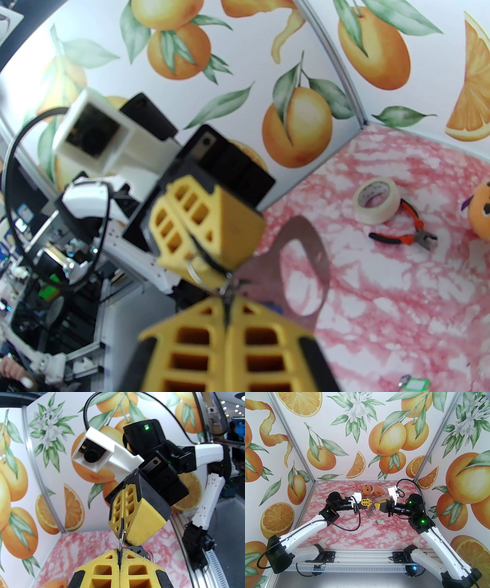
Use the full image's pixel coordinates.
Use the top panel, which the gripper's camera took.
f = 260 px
Operator: the depth at the surface at column 92, row 98?
1. 63 mm 2. 123 mm
Robot: 2
Operator: the depth at the surface at column 59, row 229?
1. 264 mm 2. 1509 mm 3. 472 mm 4. 844 mm
Robot: 4
Operator: the depth at the surface at column 407, row 165?
1. 225 mm 2. 350 mm 3. 544 mm
Robot: 3
Operator: the depth at the surface at column 107, row 354?
1. 2011 mm 2. 3592 mm 3. 1126 mm 4. 630 mm
Robot: 4
Operator: the depth at the surface at column 209, row 18?
1. 1299 mm 2. 627 mm
Robot: 2
Operator: the depth at the surface at column 416, row 35?
1. 1520 mm 2. 380 mm 3. 190 mm 4. 760 mm
Robot: 2
